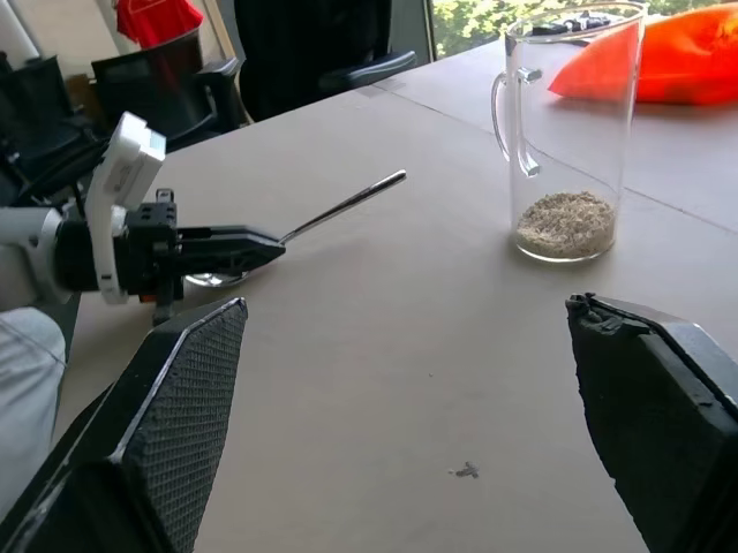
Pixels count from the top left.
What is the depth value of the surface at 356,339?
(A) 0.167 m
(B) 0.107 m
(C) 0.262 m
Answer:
(C) 0.262 m
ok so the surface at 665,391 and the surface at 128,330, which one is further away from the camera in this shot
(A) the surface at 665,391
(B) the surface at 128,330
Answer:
(B) the surface at 128,330
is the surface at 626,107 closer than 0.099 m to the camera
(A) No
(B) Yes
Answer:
(A) No
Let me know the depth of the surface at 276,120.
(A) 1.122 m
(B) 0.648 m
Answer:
(B) 0.648 m
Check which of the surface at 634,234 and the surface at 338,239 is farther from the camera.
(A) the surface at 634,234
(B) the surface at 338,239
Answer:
(B) the surface at 338,239
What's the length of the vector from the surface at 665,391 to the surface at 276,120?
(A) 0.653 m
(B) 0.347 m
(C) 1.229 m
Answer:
(A) 0.653 m
